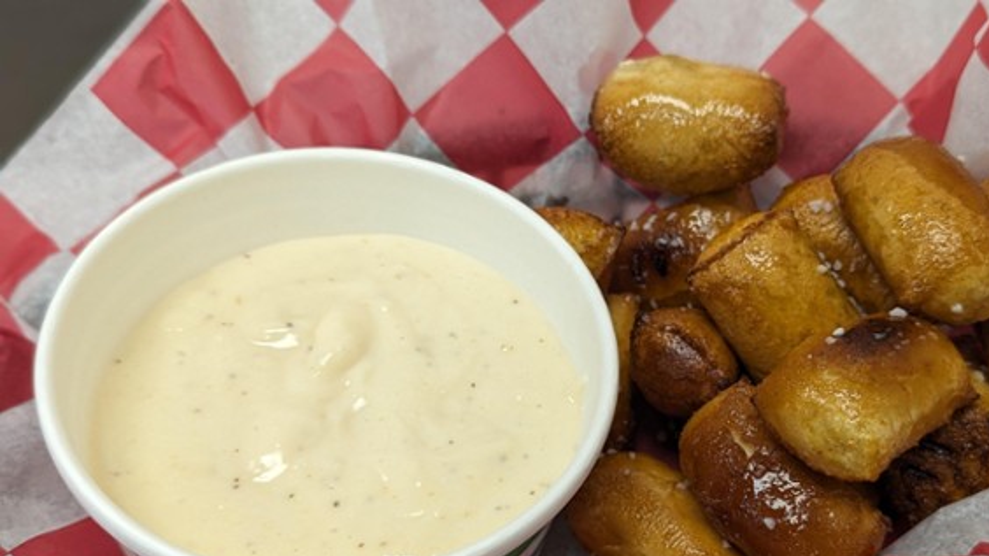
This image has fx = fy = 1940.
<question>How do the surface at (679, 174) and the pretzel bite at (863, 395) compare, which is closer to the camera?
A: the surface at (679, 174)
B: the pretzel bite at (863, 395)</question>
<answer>B</answer>
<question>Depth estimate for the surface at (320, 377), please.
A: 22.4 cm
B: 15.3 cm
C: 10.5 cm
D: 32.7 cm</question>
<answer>D</answer>
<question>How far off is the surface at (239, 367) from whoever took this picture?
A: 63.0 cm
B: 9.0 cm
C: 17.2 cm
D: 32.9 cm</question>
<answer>D</answer>
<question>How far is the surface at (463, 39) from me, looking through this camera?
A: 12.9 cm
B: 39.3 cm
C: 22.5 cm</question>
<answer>B</answer>
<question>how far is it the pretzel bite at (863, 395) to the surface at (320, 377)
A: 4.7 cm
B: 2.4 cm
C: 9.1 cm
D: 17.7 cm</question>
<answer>C</answer>
